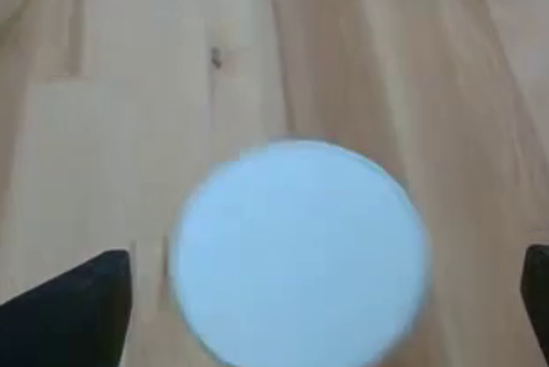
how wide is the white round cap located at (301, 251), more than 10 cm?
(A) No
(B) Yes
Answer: A
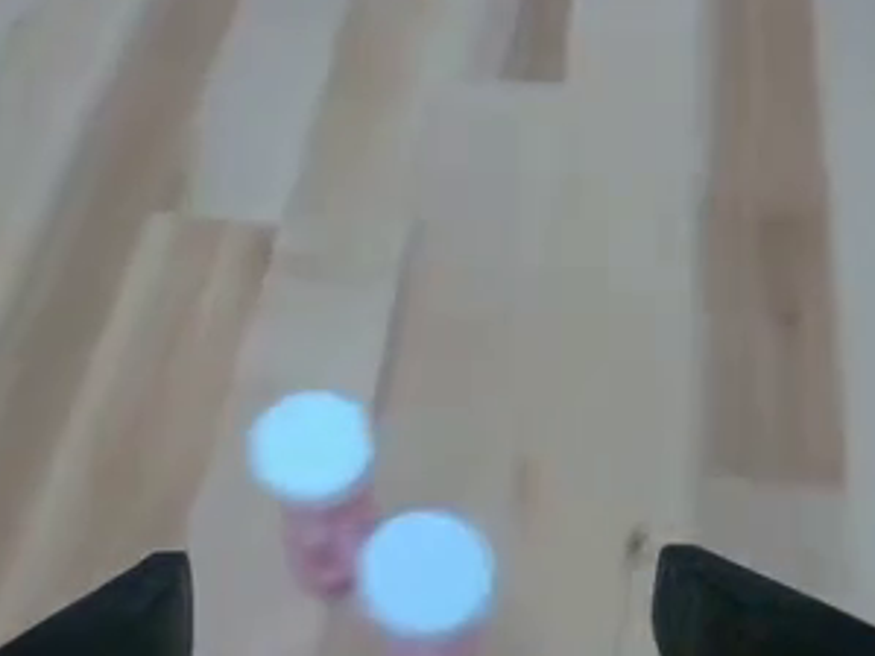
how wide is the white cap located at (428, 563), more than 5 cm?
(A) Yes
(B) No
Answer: B
